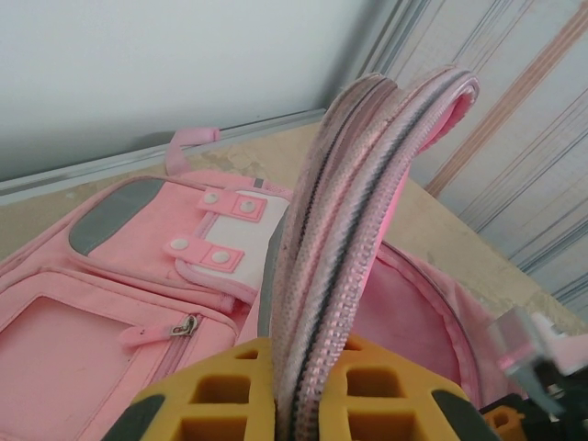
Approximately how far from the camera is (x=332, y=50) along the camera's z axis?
0.703 m

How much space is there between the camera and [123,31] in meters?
0.371

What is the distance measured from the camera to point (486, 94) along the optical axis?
0.610m

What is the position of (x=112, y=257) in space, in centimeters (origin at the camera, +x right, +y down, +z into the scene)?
(-12.8, 2.8, 25.7)

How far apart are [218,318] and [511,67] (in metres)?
0.612

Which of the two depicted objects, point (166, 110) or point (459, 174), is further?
point (459, 174)

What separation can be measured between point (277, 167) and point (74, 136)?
264mm

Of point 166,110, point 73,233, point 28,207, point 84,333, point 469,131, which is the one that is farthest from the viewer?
point 469,131

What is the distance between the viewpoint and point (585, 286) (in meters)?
0.617

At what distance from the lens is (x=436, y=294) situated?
0.258 m

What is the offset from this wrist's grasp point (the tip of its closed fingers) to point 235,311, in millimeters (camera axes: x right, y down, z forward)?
(-40, 33, 163)

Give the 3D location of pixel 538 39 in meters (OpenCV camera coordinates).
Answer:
(0.380, -0.274, 0.542)

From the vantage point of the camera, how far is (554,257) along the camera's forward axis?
0.632 metres

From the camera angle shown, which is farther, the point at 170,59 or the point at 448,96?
the point at 170,59

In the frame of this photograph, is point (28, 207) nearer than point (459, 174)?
Yes

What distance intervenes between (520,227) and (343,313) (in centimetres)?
71.5

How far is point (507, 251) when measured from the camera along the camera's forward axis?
26.64 inches

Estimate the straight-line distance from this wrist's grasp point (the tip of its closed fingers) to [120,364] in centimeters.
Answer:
15.7

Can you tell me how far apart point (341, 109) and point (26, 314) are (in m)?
0.219

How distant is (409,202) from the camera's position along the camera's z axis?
0.614 m

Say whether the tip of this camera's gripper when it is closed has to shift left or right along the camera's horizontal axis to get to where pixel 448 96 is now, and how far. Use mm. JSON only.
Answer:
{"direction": "right", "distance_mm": 32}

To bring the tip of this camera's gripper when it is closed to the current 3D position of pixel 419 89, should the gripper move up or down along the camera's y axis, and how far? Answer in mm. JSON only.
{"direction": "up", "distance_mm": 61}

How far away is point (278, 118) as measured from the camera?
2.165ft

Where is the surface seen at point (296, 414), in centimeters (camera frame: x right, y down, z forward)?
(0.1, 3.5, 6.3)

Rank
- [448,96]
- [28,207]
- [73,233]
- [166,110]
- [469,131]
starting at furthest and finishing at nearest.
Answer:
[469,131] > [166,110] > [28,207] > [73,233] > [448,96]

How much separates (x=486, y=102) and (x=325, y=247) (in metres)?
0.675

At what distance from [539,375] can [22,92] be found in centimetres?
46.0
